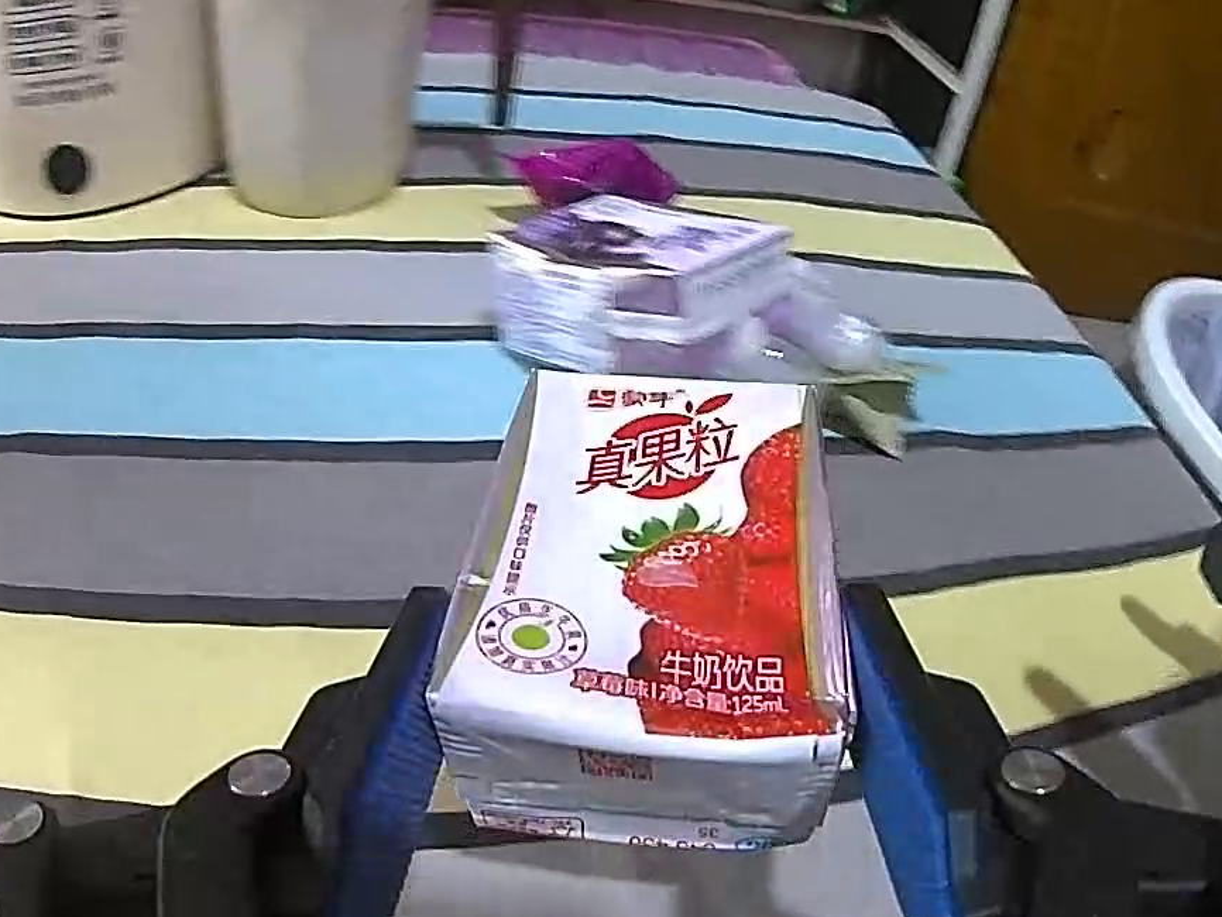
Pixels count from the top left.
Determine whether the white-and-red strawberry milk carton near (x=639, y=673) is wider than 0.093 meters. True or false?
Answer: False
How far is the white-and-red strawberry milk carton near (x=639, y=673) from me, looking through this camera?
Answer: About 102 millimeters
